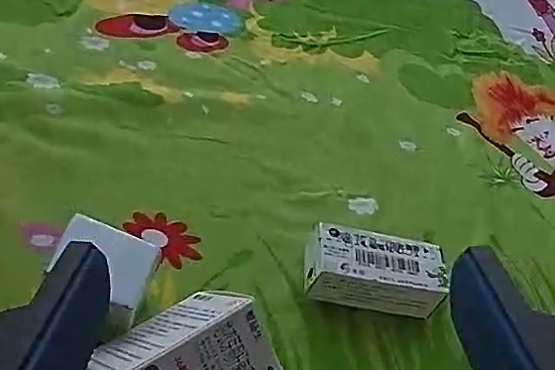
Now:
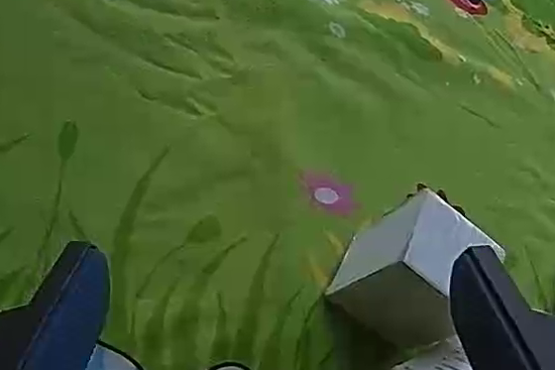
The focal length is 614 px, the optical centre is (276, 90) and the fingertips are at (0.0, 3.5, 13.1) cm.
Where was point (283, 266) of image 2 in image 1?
[5, 298]
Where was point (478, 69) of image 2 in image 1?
[207, 99]
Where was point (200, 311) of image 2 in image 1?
out of view
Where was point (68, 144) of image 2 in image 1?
out of view
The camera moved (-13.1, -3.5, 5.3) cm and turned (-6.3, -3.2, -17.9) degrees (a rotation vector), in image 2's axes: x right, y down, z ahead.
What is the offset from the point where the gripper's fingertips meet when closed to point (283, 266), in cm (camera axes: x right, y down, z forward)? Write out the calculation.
In image 1: (5, 298)
Lens distortion: too large to triangulate
Depth ≈ 21.0 cm
Right of the camera ≈ 0.3 cm
Down from the camera ≈ 6.2 cm
From the fingertips = (right, down, depth) - fingertips = (0.3, 6.2, 21.0) - (0.0, 3.5, 13.1) = (0.3, 2.7, 7.9) cm
If I closed now, would that point be between the fingertips? no
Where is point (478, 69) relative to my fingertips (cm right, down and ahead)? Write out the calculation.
In image 1: (207, 99)
Lens distortion: small
Without the rotation = (207, 99) rotated by (6.3, 3.2, 17.9) degrees = (252, 16)
Parallax in x = 252 - 478 = -226 px
Pixels from centre = 252 - 276 = -24 px
Depth = (focal length * move right - pixels from centre * move ahead) / parallax = (614 * (-13.1) - (-24) * 5.3) / (-226) = (-8043.4 - (-127.2)) / (-226) = -7916.2 / (-226) = 35.0 cm
Right of the camera ≈ 12.0 cm
Down from the camera ≈ -1.2 cm
From the fingertips = (right, down, depth) - fingertips = (12.0, -1.2, 35.0) - (0.0, 3.5, 13.1) = (12.0, -4.7, 21.9) cm
If I closed now, would that point be between the fingertips? no
